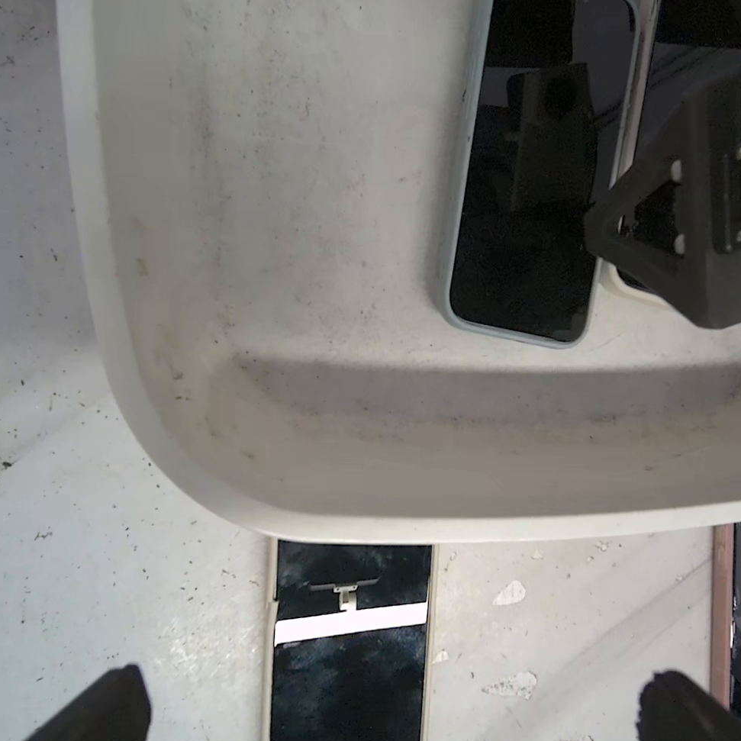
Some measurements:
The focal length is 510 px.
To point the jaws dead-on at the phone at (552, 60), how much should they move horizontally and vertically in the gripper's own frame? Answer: Right: 6.9 centimetres, up: 11.5 centimetres
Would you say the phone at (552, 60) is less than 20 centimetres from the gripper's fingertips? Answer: Nope
